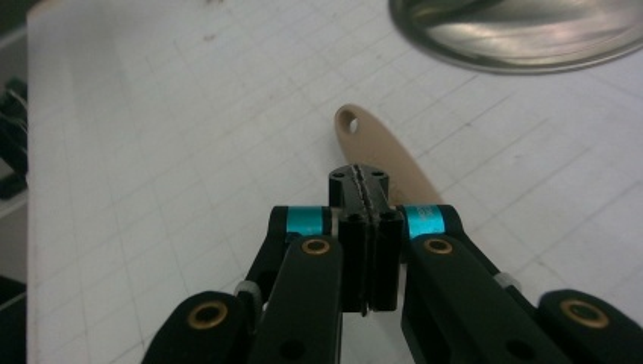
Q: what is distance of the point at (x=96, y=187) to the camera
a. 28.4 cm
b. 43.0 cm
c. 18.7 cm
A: c
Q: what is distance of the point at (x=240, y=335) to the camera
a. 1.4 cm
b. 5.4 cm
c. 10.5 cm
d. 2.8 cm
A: b
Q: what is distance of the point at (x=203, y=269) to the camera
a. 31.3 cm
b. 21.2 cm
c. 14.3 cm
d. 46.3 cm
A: c
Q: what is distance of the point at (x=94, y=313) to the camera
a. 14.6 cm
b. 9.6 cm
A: a
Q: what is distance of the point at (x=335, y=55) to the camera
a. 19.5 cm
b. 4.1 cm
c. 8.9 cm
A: a
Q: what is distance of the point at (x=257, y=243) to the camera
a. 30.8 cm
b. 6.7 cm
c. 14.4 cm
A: c
